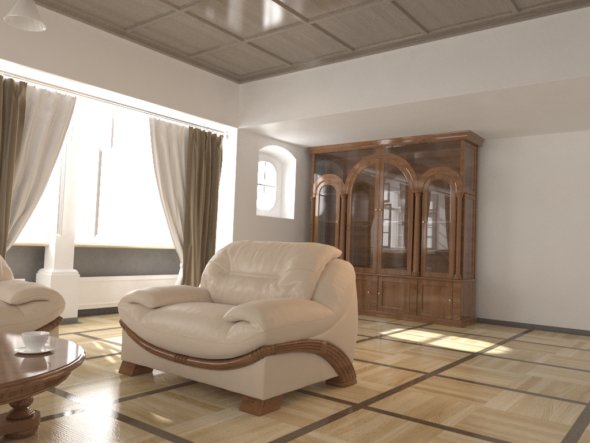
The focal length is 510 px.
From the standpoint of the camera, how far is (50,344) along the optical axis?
2.29 meters

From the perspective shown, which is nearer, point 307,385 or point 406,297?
point 307,385

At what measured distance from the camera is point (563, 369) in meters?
3.95

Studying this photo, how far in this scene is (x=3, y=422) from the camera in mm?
2153

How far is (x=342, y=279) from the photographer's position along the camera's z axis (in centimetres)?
327

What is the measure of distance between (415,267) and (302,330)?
3760 millimetres

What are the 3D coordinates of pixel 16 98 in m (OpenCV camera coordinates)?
(-2.37, -1.04, 4.35)

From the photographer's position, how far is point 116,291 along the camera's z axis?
590 centimetres

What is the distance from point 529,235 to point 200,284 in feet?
13.8

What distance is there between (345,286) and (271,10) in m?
2.58

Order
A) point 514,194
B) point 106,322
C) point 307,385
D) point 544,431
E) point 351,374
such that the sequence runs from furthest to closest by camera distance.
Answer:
point 514,194 > point 106,322 > point 351,374 > point 307,385 > point 544,431

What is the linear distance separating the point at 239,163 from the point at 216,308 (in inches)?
140

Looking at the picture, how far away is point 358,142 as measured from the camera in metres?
6.90

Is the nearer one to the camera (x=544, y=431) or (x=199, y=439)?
(x=199, y=439)

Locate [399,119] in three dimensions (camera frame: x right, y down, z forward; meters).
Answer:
(1.15, -1.12, 5.60)

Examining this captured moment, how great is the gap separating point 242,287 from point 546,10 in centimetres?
333

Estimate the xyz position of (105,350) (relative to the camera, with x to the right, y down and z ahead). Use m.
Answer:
(-1.47, 1.01, 3.97)

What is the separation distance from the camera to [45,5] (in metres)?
4.40

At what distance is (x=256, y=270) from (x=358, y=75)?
2791mm

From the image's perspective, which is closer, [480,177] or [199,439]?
[199,439]

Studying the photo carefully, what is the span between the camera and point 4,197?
426 centimetres

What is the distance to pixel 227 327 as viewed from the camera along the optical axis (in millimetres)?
2782

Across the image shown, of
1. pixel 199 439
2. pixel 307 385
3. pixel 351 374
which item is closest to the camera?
pixel 199 439
